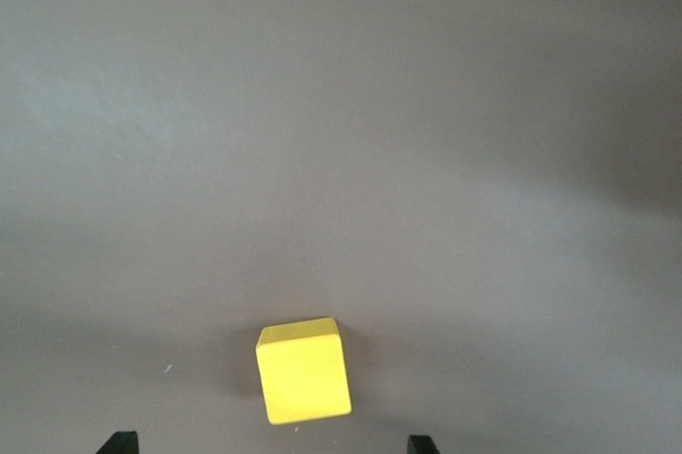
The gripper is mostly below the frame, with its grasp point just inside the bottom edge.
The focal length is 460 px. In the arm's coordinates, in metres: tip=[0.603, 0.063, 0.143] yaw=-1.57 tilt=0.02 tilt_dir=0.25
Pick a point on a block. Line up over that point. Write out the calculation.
Block: at (300, 355)
Going straight down, the gripper lands at: (287, 365)
Gap right in the image ~ 0.007 m
Gap up in the image ~ 0.006 m
Image right, in the arm's axes = (cos(yaw), sin(yaw)) = (cos(-1.57), sin(-1.57)) = (0.001, -1.000)
Image up, in the arm's axes = (-sin(yaw), cos(yaw)) = (1.000, 0.001)
Move = gap right * image right + gap up * image up = 0.007 * (0.001, -1.000) + 0.006 * (1.000, 0.001) = (0.006, -0.007) m
Goal = tip + move = (0.603, 0.063) + (0.006, -0.007) = (0.609, 0.056) m
Distance to move = sqrt(0.006**2 + (-0.007)**2) = 0.009 m
Lined up before the move (within 0.02 m)? 0.009 < 0.02, so yes
